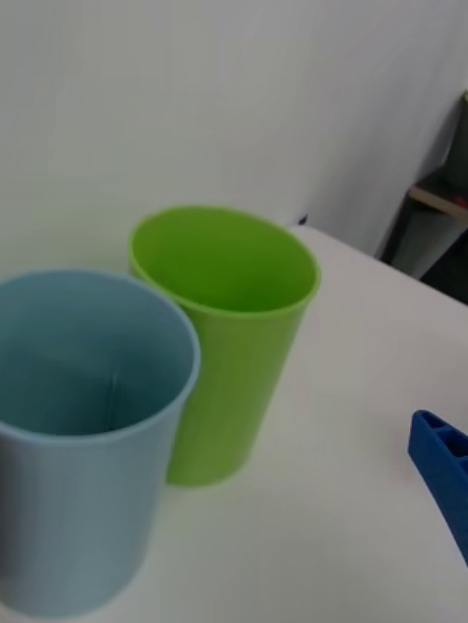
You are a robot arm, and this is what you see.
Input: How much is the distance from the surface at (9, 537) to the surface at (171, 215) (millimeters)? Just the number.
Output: 294
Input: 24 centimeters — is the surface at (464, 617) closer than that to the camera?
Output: No
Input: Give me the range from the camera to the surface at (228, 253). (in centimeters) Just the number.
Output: 57.6
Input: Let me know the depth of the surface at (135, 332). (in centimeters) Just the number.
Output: 45.7
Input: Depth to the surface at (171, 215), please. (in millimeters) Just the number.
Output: 532
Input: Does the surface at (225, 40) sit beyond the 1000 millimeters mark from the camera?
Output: No
